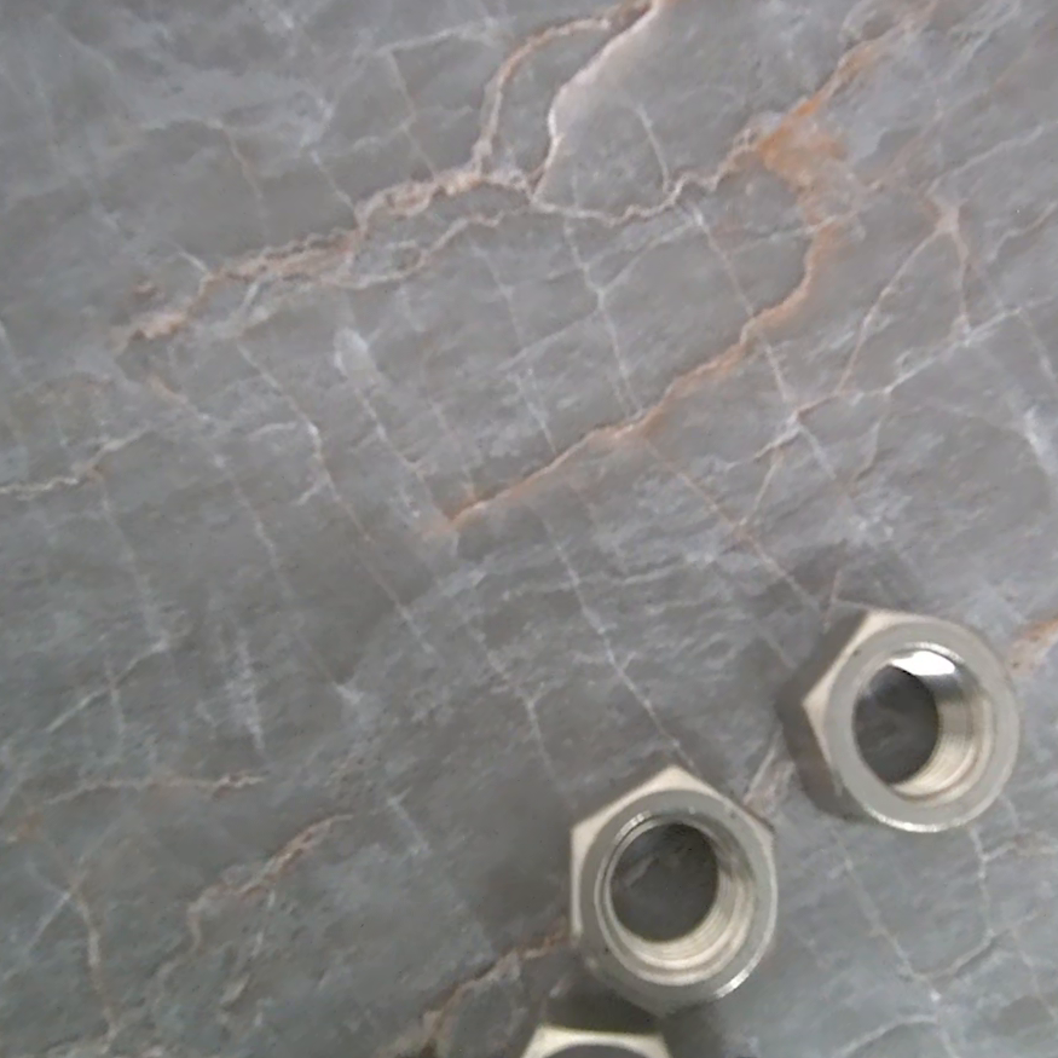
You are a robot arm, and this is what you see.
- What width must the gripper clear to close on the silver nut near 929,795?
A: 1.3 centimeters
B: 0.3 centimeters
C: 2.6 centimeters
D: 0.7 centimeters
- C: 2.6 centimeters
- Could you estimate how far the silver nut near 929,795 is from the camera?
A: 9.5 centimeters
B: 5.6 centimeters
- A: 9.5 centimeters
